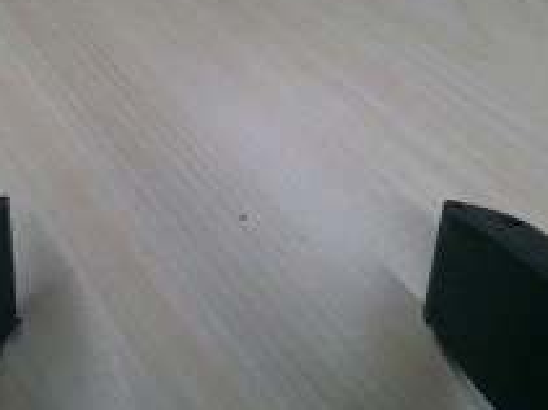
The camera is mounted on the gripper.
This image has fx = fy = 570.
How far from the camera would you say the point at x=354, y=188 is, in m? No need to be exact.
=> About 0.12m.
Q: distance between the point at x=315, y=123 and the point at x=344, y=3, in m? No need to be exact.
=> About 0.04m.
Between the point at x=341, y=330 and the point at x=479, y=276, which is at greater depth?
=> The point at x=341, y=330.
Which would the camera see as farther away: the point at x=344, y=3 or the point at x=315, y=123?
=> The point at x=344, y=3.
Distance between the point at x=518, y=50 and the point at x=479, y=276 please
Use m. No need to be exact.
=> About 0.09m.
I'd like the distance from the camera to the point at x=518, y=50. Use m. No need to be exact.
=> About 0.15m.
